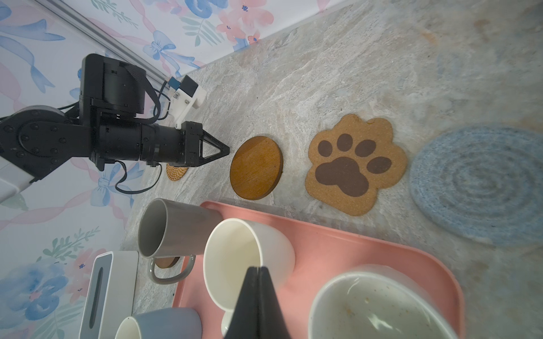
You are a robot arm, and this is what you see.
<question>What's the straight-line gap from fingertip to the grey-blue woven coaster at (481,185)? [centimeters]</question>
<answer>22.4</answer>
